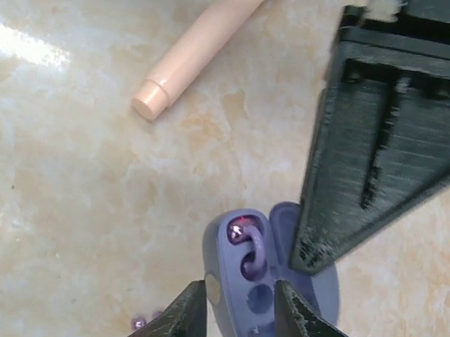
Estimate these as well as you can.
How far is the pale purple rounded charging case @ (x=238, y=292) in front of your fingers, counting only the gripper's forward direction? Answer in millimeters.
15 millimeters.
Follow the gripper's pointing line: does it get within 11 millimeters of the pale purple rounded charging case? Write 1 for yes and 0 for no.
0
